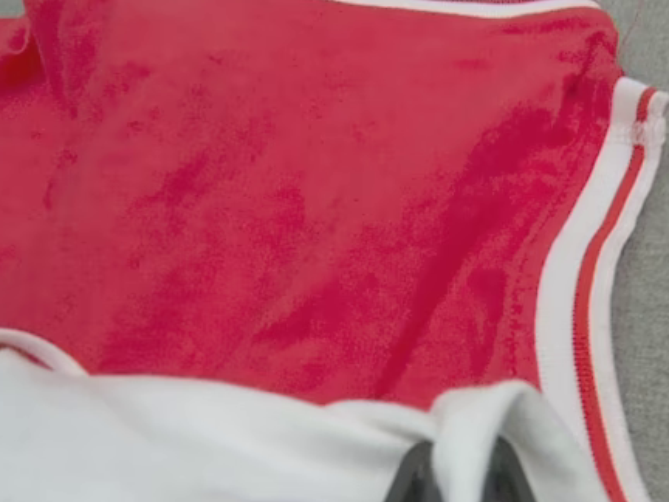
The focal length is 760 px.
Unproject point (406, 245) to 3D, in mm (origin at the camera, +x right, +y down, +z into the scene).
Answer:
(17, -1, 181)

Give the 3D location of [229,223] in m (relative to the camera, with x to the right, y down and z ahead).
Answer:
(-0.026, -0.006, 0.202)

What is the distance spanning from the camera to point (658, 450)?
0.475 ft

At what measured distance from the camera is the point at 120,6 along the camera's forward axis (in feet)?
0.82

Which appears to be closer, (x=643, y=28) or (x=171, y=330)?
(x=171, y=330)

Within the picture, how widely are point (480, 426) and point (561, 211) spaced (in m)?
0.11

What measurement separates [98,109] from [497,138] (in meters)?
0.12

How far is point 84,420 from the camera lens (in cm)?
11.8

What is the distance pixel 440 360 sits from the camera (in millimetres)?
165

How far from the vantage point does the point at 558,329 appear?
0.16 metres

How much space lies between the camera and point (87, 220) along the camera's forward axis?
207 millimetres

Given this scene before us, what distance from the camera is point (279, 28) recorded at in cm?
24.3

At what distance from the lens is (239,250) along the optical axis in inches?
7.74

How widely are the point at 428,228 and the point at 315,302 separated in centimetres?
3.3

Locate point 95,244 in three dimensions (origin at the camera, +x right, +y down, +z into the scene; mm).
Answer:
(-58, -1, 202)

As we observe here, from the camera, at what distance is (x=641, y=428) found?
5.85 inches

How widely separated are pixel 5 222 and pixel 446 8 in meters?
0.15

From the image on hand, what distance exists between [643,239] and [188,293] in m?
0.11

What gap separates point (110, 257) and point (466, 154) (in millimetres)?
92
